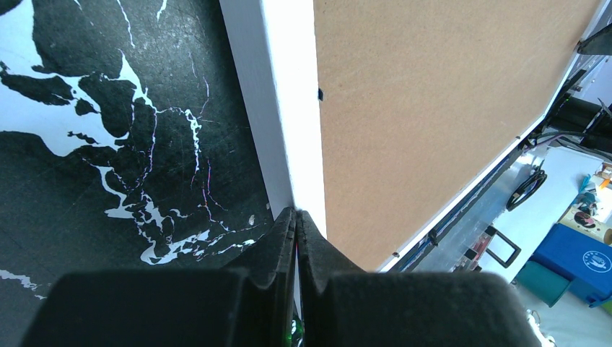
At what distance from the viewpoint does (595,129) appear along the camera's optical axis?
52.8cm

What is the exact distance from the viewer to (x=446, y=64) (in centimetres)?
18.1

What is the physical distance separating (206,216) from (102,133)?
6.0 cm

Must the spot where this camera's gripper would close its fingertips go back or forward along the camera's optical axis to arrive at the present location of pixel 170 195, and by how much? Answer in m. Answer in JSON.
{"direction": "back", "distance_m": 0.025}

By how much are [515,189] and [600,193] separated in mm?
1962

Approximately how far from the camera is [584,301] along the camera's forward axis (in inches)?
79.75

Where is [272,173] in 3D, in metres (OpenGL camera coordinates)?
(-0.012, 0.002, -0.139)

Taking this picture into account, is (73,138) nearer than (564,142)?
Yes

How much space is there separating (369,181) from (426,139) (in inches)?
2.26

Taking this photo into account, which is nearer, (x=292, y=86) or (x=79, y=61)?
(x=79, y=61)

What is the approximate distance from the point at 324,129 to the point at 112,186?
0.09 m

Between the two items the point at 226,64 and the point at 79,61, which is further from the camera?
the point at 226,64

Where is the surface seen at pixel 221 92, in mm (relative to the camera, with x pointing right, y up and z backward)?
(-29, 31, -116)

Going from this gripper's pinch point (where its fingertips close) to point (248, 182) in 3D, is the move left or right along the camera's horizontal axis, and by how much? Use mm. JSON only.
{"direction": "left", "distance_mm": 23}

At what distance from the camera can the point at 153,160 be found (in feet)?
0.37

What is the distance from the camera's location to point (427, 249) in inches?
19.11

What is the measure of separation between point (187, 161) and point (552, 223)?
262.1 cm

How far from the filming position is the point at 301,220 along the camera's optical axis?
124 millimetres

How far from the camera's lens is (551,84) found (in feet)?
1.27

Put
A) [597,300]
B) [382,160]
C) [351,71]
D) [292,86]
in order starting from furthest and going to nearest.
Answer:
[597,300] → [382,160] → [351,71] → [292,86]

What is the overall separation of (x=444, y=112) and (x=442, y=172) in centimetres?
8.3

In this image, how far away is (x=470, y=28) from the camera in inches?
7.05

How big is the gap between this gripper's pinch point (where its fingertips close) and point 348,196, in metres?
0.05

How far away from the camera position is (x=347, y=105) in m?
0.15

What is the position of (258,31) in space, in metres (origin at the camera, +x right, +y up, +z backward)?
(-0.012, 0.043, -0.092)

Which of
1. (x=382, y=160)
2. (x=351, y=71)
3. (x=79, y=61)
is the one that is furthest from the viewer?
(x=382, y=160)

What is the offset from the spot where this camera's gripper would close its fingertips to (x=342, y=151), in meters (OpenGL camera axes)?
(0.024, 0.031, -0.013)
